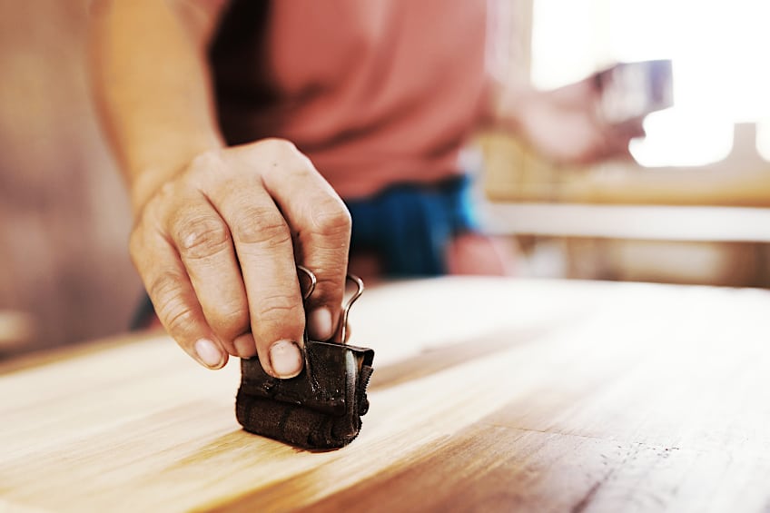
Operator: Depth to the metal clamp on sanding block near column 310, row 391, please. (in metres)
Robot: 0.372 metres.
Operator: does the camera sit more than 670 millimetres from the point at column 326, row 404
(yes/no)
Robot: No.
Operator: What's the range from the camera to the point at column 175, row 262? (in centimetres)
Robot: 39.3 centimetres.
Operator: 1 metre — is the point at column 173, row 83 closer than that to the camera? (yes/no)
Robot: Yes.
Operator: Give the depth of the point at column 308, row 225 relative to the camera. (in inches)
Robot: 15.2 inches.
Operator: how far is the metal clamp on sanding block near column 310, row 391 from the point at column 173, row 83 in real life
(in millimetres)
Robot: 214 millimetres.
